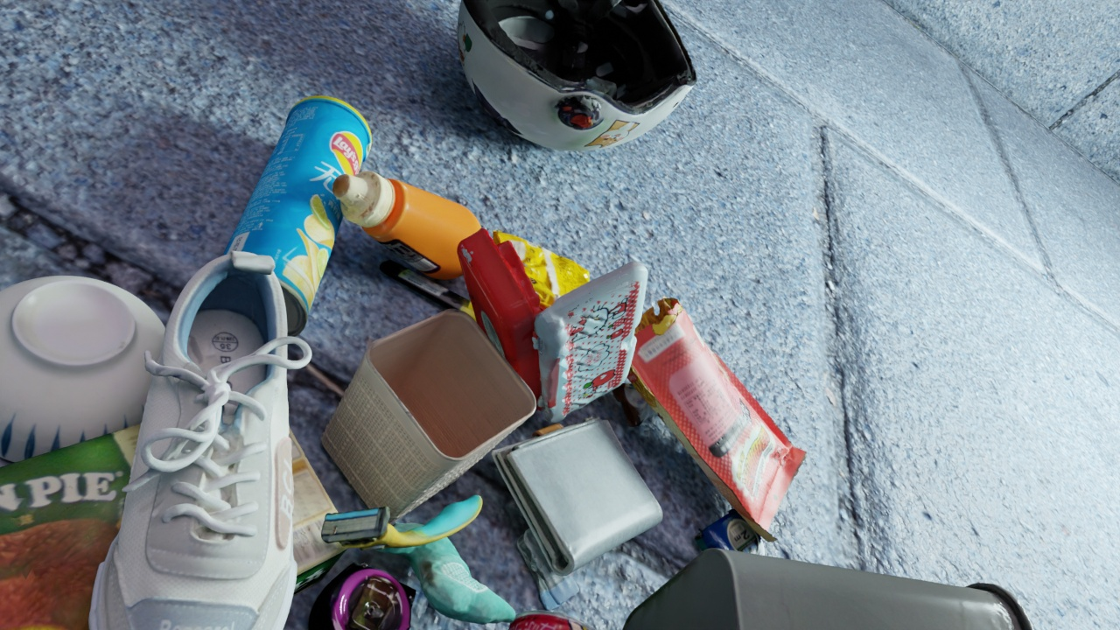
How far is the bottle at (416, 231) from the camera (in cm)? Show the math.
Edges: (335, 180), (469, 235)
Real size across the view ~ 11.6 cm
Apparent size = sqrt((469 - 335)**2 + (235 - 180)**2) = 145 px
Focal length ~ 800 px
Distance = focal length * real size / apparent size = 800 * 11.6 / 145 = 64.0 cm
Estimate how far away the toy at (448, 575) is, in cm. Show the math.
Edges: (381, 550), (514, 618)
Real size across the view ~ 9.3 cm
Apparent size = sqrt((514 - 381)**2 + (618 - 550)**2) = 149 px
Distance = focal length * real size / apparent size = 800 * 9.3 / 149 = 49.9 cm
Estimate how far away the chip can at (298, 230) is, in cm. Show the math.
Edges: (366, 122), (288, 333)
Real size across the view ~ 17.2 cm
Apparent size = sqrt((366 - 288)**2 + (333 - 122)**2) = 225 px
Distance = focal length * real size / apparent size = 800 * 17.2 / 225 = 61.2 cm
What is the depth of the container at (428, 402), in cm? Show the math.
Edges: (341, 472), (494, 348)
Real size across the view ~ 13.1 cm
Apparent size = sqrt((494 - 341)**2 + (472 - 348)**2) = 197 px
Distance = focal length * real size / apparent size = 800 * 13.1 / 197 = 53.2 cm
